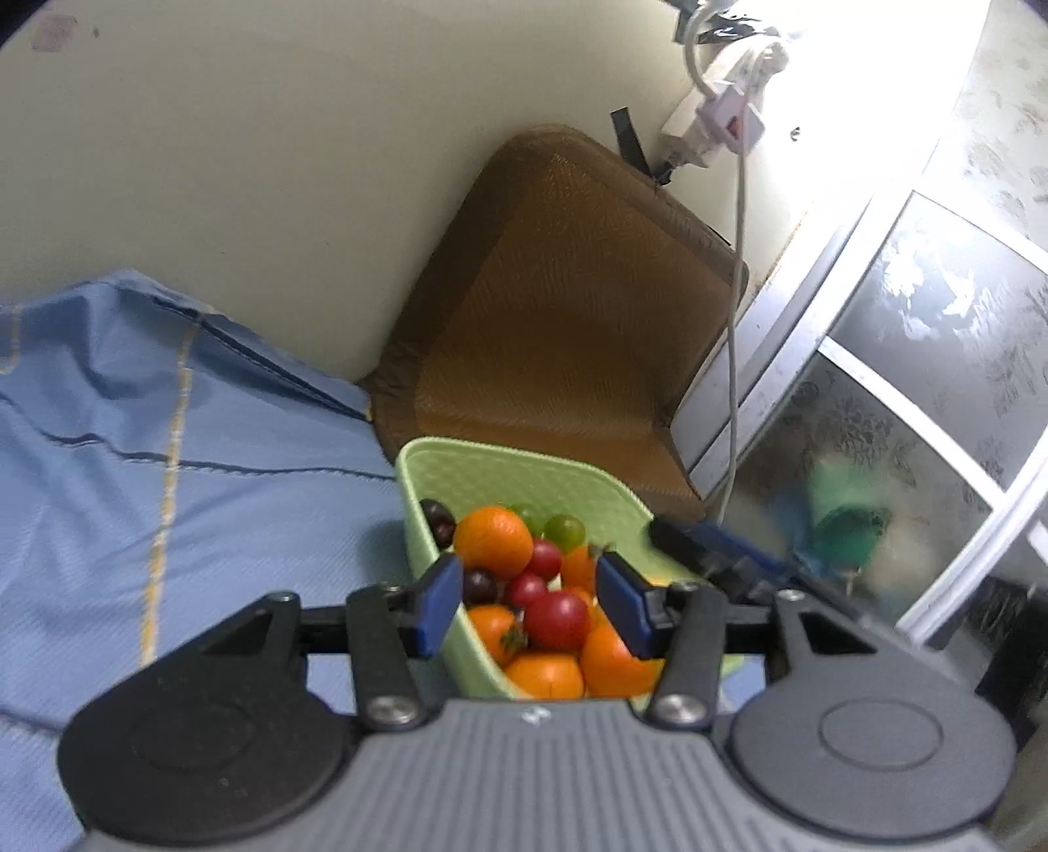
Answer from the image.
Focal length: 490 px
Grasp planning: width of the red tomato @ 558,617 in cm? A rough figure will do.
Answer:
~3 centimetres.
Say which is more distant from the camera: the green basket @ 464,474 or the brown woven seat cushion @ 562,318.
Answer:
The brown woven seat cushion.
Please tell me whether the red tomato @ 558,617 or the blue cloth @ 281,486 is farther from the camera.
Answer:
The blue cloth.
